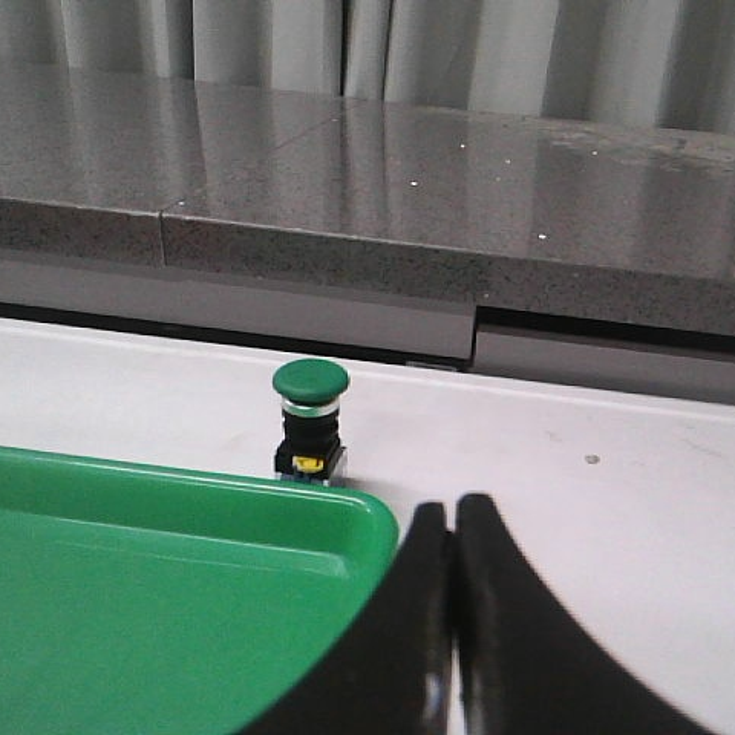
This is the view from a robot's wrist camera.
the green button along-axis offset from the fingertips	25 centimetres
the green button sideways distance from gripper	left 7 centimetres
